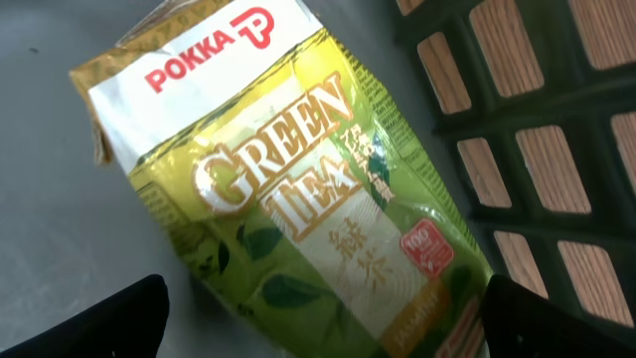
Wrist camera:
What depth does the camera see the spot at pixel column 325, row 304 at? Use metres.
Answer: around 0.074 m
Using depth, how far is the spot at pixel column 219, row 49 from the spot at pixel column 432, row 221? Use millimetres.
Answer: around 65 mm
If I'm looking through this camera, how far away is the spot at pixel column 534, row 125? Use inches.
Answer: around 3.5 in
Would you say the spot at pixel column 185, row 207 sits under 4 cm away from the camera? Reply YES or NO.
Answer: NO
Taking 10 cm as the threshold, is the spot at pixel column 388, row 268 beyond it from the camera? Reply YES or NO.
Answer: NO
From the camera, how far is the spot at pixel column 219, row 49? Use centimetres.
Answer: around 7.1 cm
